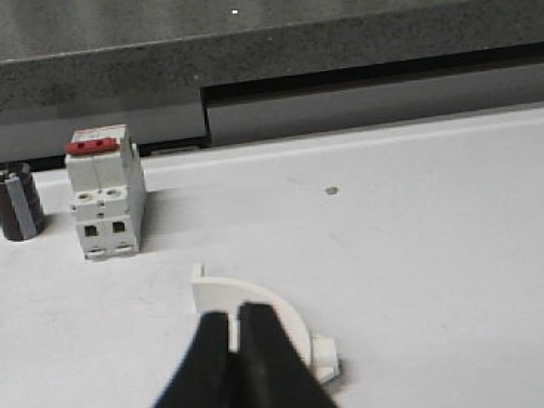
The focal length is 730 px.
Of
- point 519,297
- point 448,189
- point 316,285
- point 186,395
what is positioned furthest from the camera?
point 448,189

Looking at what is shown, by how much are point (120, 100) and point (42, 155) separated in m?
0.082

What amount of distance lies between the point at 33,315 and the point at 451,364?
23.1 centimetres

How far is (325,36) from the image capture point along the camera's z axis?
0.523m

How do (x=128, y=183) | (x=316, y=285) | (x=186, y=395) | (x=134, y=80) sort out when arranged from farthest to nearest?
(x=134, y=80)
(x=128, y=183)
(x=316, y=285)
(x=186, y=395)

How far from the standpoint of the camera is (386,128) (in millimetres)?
571

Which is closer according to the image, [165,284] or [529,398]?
[529,398]

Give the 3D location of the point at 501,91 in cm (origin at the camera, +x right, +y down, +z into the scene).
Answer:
(17.8, -8.8, 57.5)

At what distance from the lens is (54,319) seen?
414 mm

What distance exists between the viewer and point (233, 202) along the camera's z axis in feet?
1.644

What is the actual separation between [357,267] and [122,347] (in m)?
0.140

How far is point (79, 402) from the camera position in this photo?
35.8 cm

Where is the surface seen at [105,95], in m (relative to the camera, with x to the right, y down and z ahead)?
(-0.124, -0.081, 0.535)

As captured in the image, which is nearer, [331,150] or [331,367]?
[331,367]

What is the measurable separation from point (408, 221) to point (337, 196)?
0.056m

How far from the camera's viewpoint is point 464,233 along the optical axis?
443 millimetres

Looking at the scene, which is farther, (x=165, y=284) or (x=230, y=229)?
(x=230, y=229)

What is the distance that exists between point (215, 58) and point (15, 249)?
194mm

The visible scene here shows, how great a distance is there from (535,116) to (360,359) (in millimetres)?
288

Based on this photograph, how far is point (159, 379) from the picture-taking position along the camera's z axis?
367 mm

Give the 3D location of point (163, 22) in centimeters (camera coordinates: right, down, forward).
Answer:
(-8.4, -14.0, 55.5)

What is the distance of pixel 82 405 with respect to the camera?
356 mm

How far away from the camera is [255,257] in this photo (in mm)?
445
